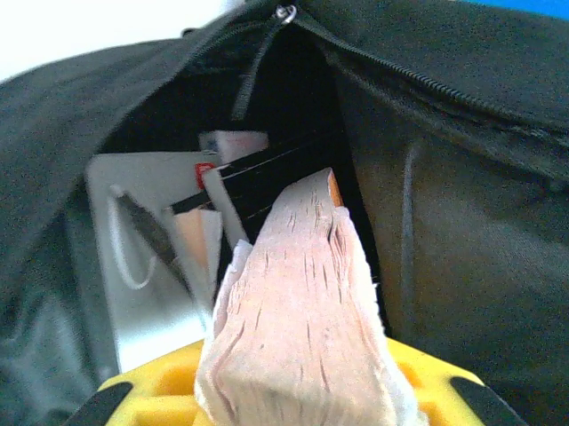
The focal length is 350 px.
(1) Can you tell me which is farther away, the spot at pixel <85, 230> or the spot at pixel <224, 213>?
1) the spot at pixel <224, 213>
2) the spot at pixel <85, 230>
Solution: 1
(2) Can you tell me which is farther away, the spot at pixel <48, 390> or the spot at pixel <509, 216>?
1) the spot at pixel <509, 216>
2) the spot at pixel <48, 390>
Solution: 2
(3) the depth at the spot at pixel <165, 156>?
1) 19.3 cm
2) 41.7 cm
Solution: 1
(4) Let me know the depth of the spot at pixel <142, 343>.
1) 10.1 cm
2) 17.6 cm
Solution: 2
(5) Say the depth of the spot at pixel <97, 326>.
1) 40.6 cm
2) 11.4 cm
3) 17.4 cm
4) 26.6 cm
Solution: 3
